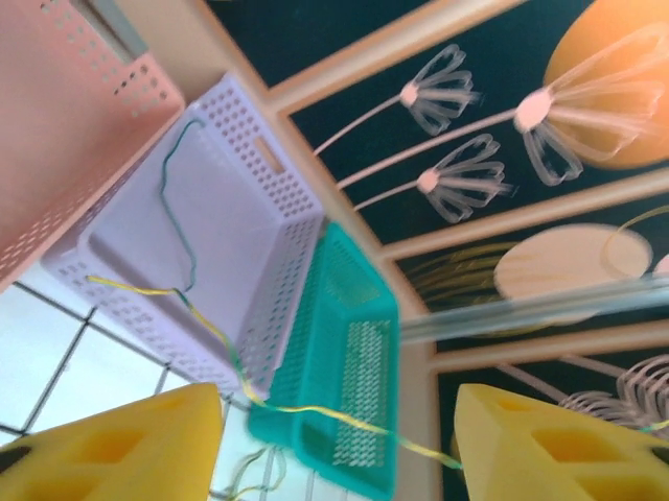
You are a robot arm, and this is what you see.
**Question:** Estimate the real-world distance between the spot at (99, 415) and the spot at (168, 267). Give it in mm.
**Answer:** Approximately 426 mm

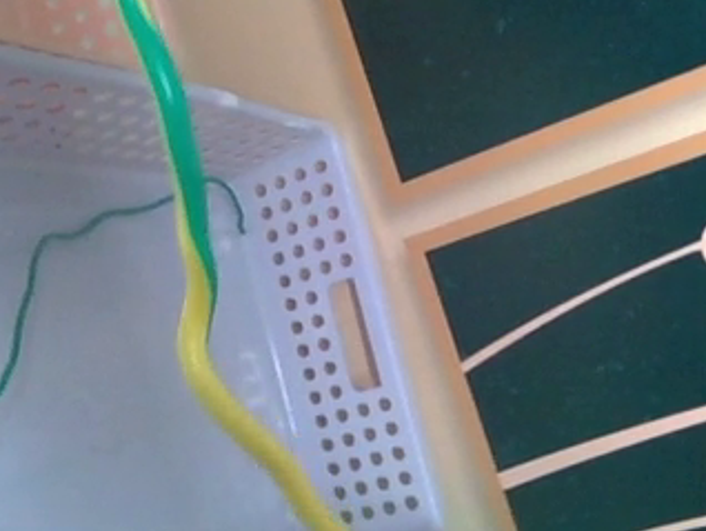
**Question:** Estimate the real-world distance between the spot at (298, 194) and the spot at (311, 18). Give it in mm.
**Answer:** Approximately 107 mm

